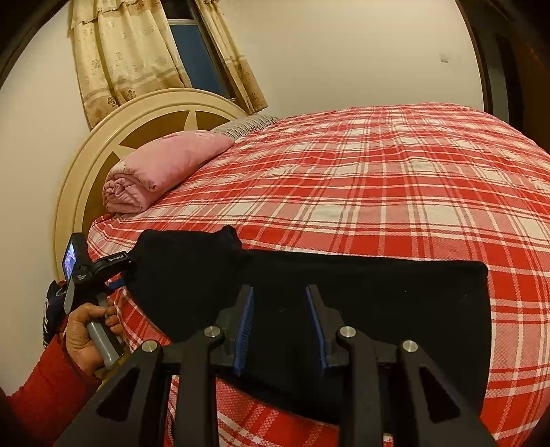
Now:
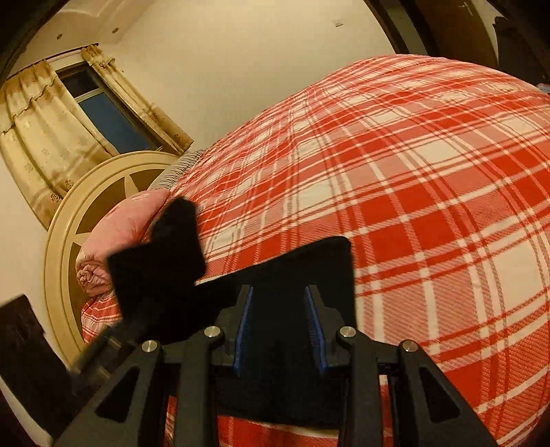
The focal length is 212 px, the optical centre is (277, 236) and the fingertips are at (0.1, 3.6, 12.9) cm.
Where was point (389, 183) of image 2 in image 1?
[503, 236]
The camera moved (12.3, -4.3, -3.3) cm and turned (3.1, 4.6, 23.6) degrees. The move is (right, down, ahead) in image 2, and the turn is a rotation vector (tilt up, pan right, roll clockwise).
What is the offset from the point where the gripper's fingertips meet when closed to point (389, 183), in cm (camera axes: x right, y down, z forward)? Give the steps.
Match in image 1: (503, 236)
Lens distortion: too large to triangulate
Depth ≈ 20.1 cm
Right of the camera ≈ 12.1 cm
Down from the camera ≈ -5.7 cm
From the fingertips = (right, down, depth) − fingertips = (12.1, -5.7, 20.1) − (0.1, 3.6, 12.9) = (12.0, -9.3, 7.2) cm
Is that point where the fingertips would close? no
